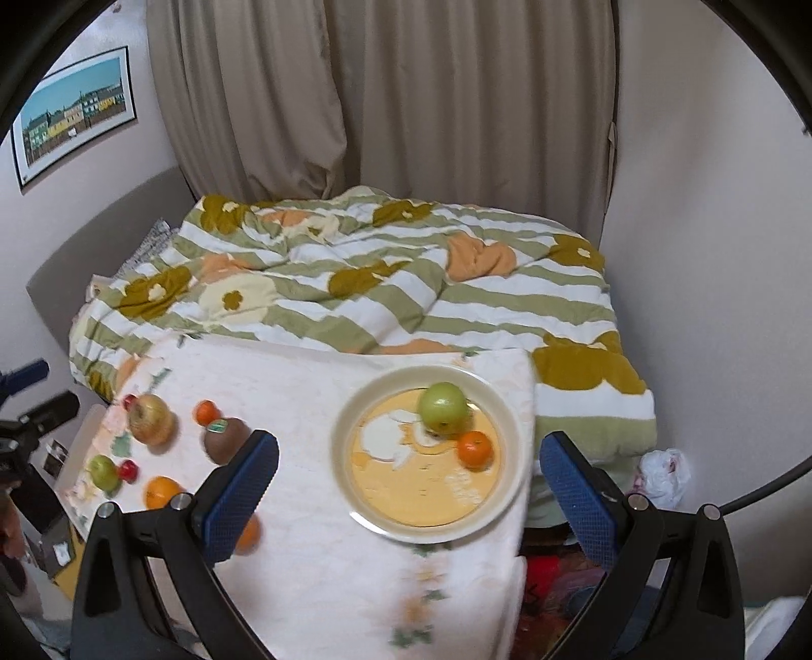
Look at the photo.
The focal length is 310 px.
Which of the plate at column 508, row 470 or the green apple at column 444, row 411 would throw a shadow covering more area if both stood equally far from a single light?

the plate

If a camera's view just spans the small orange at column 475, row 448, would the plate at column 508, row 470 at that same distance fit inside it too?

no

